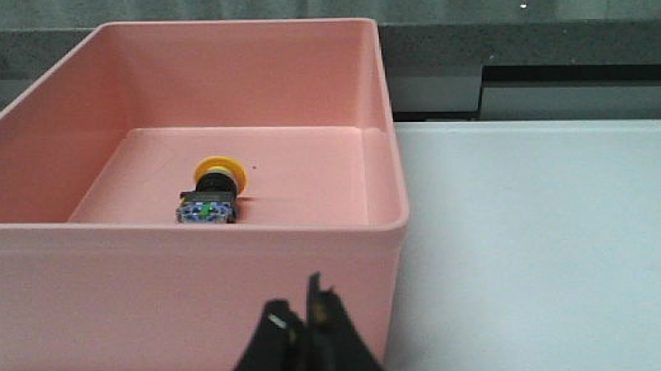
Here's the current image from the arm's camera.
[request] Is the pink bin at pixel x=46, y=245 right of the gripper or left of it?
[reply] Left
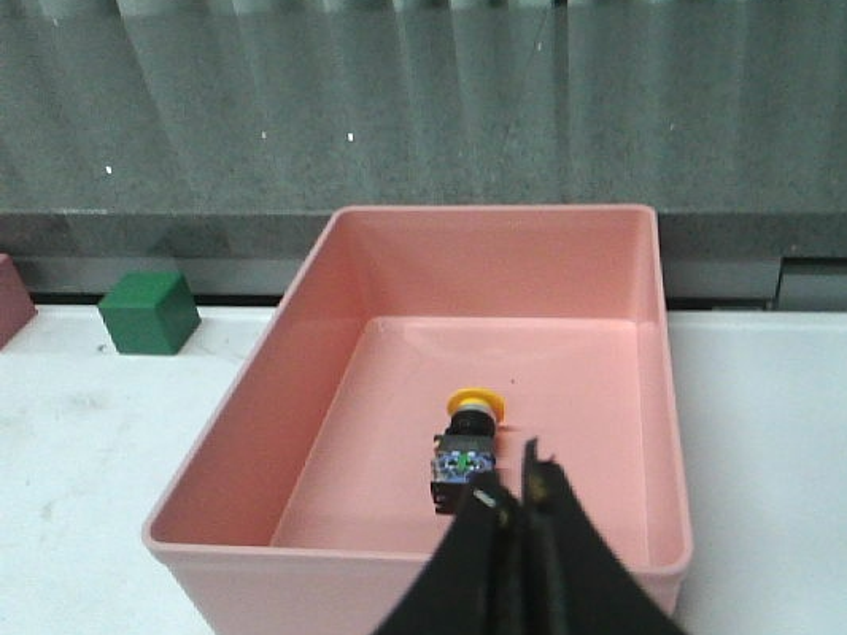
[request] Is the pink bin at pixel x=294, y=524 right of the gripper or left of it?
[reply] Left
